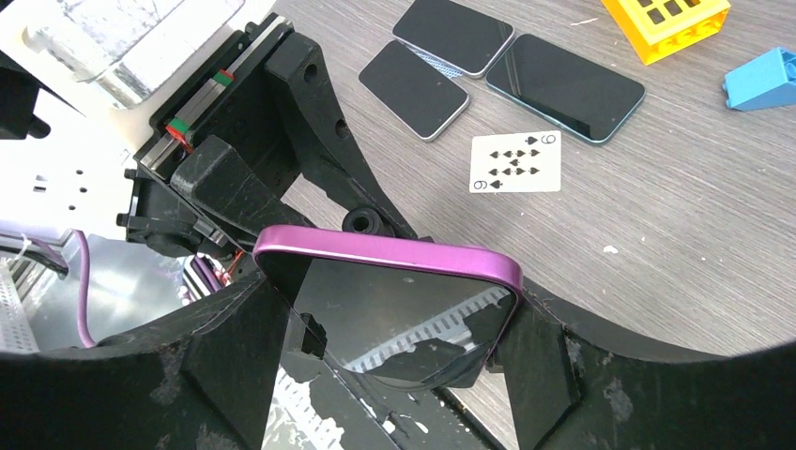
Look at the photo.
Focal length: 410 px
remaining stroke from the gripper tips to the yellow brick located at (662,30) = 276 mm.
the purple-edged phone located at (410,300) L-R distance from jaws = Right: 6 mm.
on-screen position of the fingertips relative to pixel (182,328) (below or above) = Above.
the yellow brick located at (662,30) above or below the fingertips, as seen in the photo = Above.
